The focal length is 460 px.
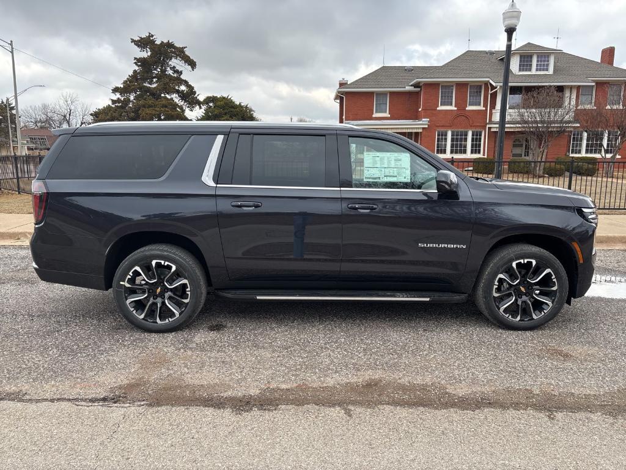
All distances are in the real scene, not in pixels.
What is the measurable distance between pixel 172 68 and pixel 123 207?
143 feet

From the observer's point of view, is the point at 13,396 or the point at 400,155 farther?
the point at 400,155

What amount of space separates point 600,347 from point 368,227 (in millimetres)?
2210

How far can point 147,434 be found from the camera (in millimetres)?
2635

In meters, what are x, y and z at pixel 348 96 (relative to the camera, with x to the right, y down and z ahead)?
(2.53, -9.74, 32.16)

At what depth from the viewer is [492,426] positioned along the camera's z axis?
2.72 m

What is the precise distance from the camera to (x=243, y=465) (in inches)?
93.4

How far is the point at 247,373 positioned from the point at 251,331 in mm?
835

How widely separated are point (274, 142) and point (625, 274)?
5.54 metres

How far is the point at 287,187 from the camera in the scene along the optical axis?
4043 mm

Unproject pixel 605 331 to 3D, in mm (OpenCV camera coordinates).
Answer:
(2737, 901, 4258)

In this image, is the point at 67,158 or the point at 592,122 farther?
the point at 592,122

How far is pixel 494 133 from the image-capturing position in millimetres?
31922

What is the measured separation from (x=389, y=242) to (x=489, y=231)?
2.94ft

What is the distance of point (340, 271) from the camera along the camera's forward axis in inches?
162

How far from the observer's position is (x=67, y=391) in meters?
3.11

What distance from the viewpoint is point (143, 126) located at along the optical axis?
13.8 feet

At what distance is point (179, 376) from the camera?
3340mm

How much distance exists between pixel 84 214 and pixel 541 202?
406cm

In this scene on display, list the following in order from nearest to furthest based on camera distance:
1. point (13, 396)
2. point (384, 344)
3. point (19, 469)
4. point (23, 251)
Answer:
1. point (19, 469)
2. point (13, 396)
3. point (384, 344)
4. point (23, 251)

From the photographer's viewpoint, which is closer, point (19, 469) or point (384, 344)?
point (19, 469)

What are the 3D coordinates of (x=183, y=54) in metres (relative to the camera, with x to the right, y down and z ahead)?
(-12.14, -16.96, 42.72)

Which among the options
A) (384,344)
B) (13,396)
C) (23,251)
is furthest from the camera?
(23,251)
